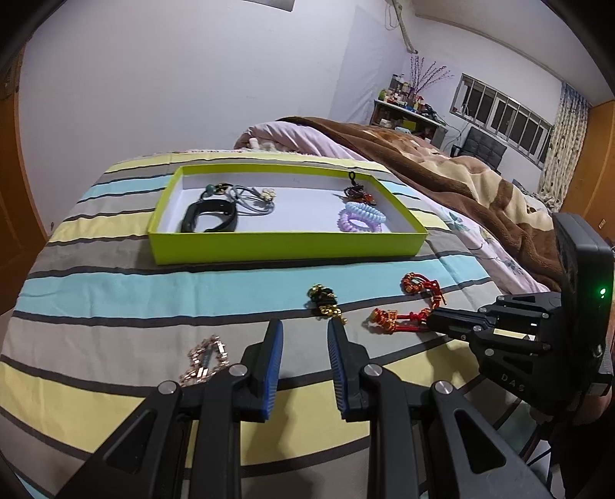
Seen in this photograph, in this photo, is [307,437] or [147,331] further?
[147,331]

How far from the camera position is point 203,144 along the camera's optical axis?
3.681 feet

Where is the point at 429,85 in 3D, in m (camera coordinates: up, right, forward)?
(1.926, 1.351, 1.724)

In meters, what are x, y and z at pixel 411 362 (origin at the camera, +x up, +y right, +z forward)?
(-0.076, 0.082, 0.157)

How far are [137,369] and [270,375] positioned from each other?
0.347ft

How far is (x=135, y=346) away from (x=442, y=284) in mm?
293

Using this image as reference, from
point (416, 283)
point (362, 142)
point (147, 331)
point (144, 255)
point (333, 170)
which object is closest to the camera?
point (147, 331)

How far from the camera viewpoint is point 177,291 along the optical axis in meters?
0.164

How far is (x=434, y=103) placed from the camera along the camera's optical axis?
180.7 centimetres

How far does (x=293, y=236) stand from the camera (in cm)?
19.1

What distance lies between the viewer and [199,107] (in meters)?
0.951

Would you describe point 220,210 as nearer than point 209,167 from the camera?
Yes

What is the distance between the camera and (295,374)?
0.139 m

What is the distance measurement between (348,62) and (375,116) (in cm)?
75.6

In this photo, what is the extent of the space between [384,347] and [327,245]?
10.0 centimetres

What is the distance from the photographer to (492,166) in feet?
5.213

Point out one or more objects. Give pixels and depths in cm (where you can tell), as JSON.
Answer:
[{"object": "brown blanket", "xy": [442, 173], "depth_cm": 69.8}, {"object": "rose-gold chain bracelet", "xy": [206, 359]}, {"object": "lime green box", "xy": [288, 248], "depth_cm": 19.9}, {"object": "black-and-gold charm", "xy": [325, 301], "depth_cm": 17.8}, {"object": "black band", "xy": [210, 219]}]

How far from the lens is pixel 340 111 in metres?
1.708
